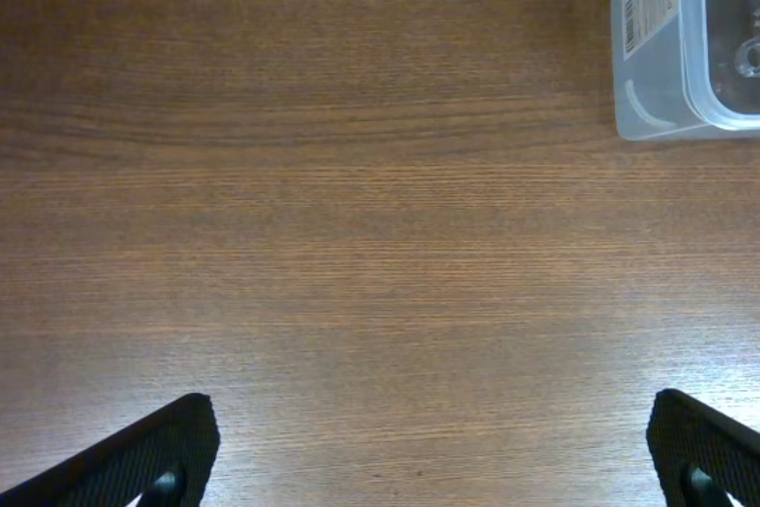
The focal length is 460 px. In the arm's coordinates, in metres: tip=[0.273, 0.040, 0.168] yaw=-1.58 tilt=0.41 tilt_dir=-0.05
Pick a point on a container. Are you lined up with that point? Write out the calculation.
Container: at (736, 68)
Where the gripper would land: (429, 296)
Offset right in the image ~ 0.183 m
Offset up in the image ~ 0.139 m
Image right, in the arm's axes = (cos(yaw), sin(yaw)) = (cos(-1.58), sin(-1.58)) = (-0.009, -1.000)
Image up, in the arm's axes = (-sin(yaw), cos(yaw)) = (1.000, -0.009)
Move = offset right * image right + offset up * image up = 0.183 * (-0.009, -1.000) + 0.139 * (1.000, -0.009) = (0.137, -0.184) m
New position = tip + move = (0.273, 0.040) + (0.137, -0.184) = (0.410, -0.144) m
Distance to move = sqrt(0.137**2 + (-0.184)**2) = 0.229 m
Lined up (within 0.02 m)? 0.229 >= 0.02, so no
